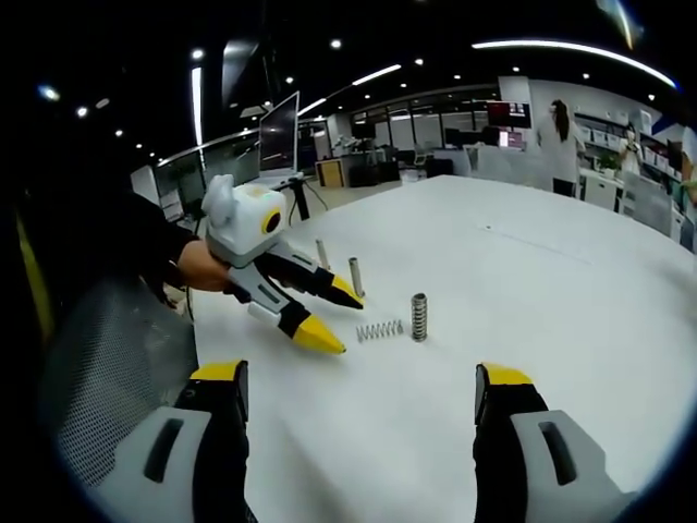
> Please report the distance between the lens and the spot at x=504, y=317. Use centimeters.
23.3 cm
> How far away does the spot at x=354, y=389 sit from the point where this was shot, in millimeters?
197 mm
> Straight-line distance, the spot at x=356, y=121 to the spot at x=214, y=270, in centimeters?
673.9 cm
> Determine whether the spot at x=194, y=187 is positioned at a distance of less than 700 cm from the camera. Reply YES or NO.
YES
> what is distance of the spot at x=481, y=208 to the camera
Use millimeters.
572 mm
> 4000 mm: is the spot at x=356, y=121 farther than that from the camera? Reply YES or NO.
YES
